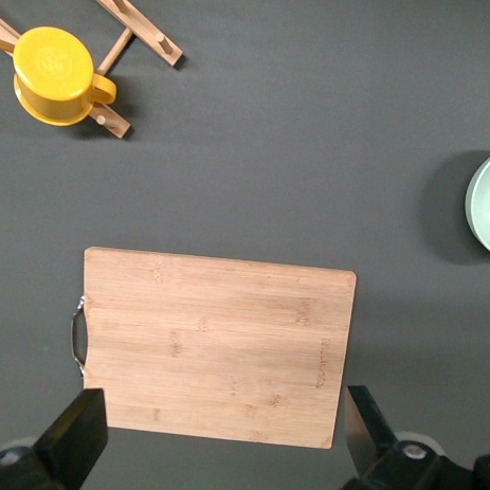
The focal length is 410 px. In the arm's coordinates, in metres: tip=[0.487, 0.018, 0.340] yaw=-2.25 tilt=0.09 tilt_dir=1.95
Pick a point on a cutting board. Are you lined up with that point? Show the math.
Cutting board: pixel (209, 346)
Spot straight below the gripper: (256, 264)
Offset right in the image ≈ -0.062 m
Offset up in the image ≈ -0.104 m
Image right, in the arm's axes = (cos(yaw), sin(yaw)) = (cos(-2.25), sin(-2.25)) = (-0.628, -0.778)
Image up, in the arm's axes = (-sin(yaw), cos(yaw)) = (0.778, -0.628)
Move = offset right × image right + offset up × image up = -0.062 × (-0.628, -0.778) + (-0.104) × (0.778, -0.628) = (-0.042, 0.114) m
New position = tip + move = (0.487, 0.018) + (-0.042, 0.114) = (0.445, 0.132) m
Distance to move = √((-0.042)² + 0.114²) = 0.121 m
Lined up (within 0.02 m)? 0.121 ≥ 0.02, so no
